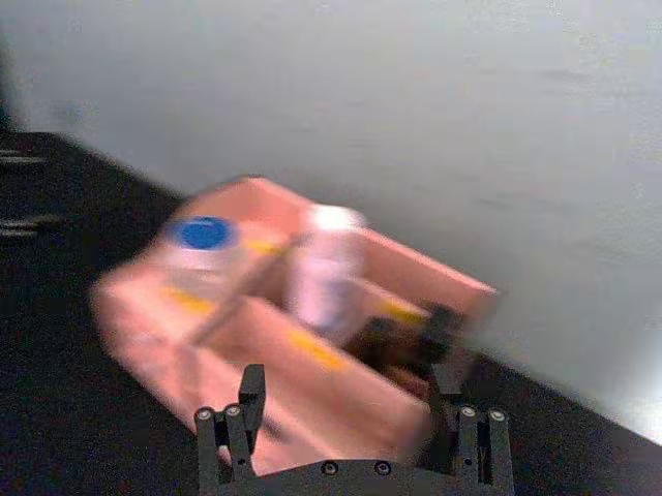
Input: depth of the point at (398, 44)
Tell me briefly.
Output: 14.6 inches or so.
Input: Range to the point at (543, 303)? Answer in a sentence.
Output: It's 15.9 inches away.
Input: Of the two, the point at (651, 94) and the point at (506, 111), which is closest to the camera? Answer in a sentence.
Output: I'd say the point at (651, 94).
Input: When you look at this picture and think about how far things are from the camera, which would you say is nearer, the point at (266, 420) or the point at (278, 292)? Tell me briefly.
Output: Going with the point at (266, 420).
Input: Guess how far the point at (221, 109) is from the lens. Tell me briefly.
Output: About 21.0 inches from the camera.
Input: distance the point at (506, 111) and the point at (266, 420)
Tell me briefly.
Output: Looks like 12.3 inches.
Input: Using depth, how far is the point at (543, 303) from the point at (398, 44)? Answer in a sentence.
Output: They're about 11.3 inches apart.
